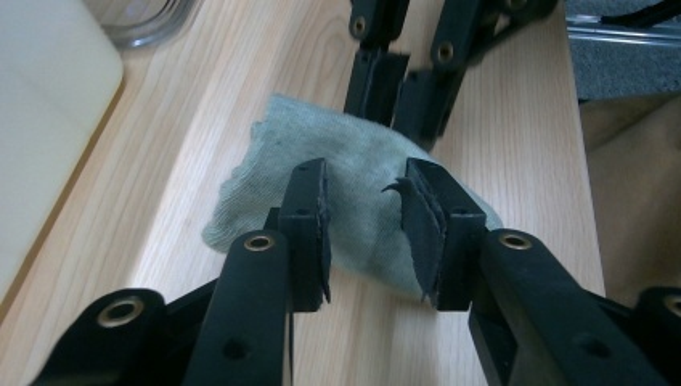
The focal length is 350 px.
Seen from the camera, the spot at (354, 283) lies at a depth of 5in.
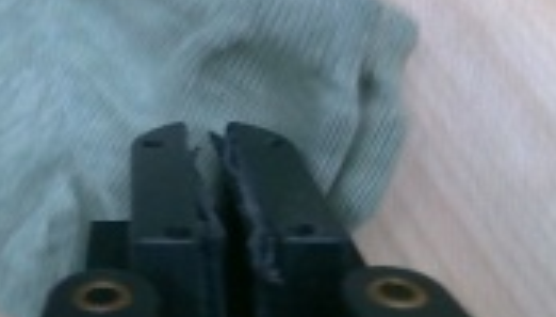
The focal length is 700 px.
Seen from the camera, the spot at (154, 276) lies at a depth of 3in.
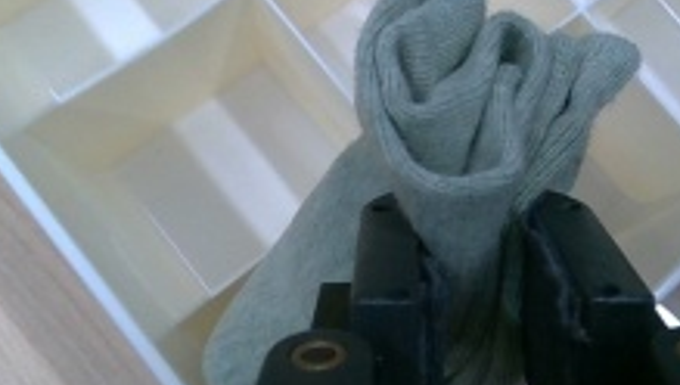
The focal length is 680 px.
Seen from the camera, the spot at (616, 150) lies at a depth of 8in.
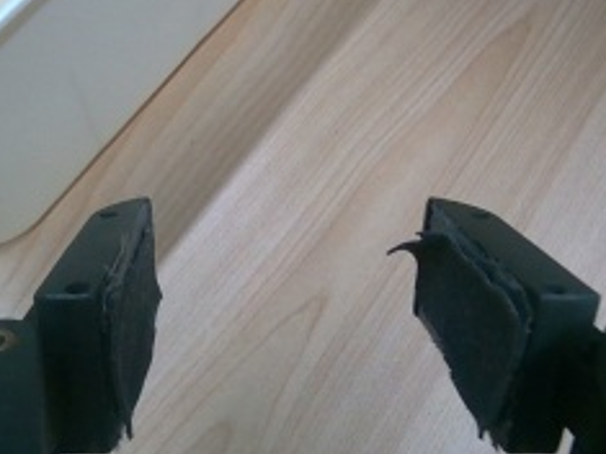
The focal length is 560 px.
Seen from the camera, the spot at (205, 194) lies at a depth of 7in.
